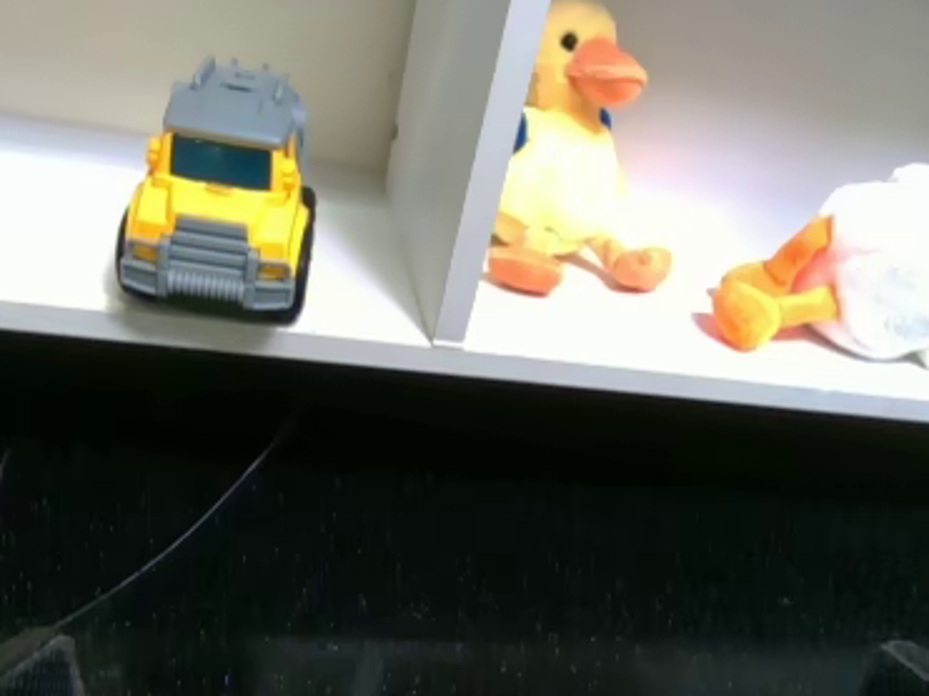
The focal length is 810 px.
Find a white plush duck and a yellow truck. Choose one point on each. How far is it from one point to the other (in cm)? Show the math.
White plush duck: pixel (912, 264), depth ≈ 34.0 cm
Yellow truck: pixel (216, 199), depth ≈ 25.9 cm
Offset in the image plane ≈ 27.3 cm
Depth offset = 34.0 - 25.9 = 8.1 cm
Straight-line distance = √(offset in the image plane² + depth offset²) = √(27.3² + 8.1²) = 28.5 cm
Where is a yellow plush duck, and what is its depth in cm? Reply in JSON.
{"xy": [567, 148], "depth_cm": 35.6}
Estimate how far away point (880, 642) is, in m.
0.35
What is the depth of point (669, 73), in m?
0.40
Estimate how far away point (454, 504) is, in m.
0.37
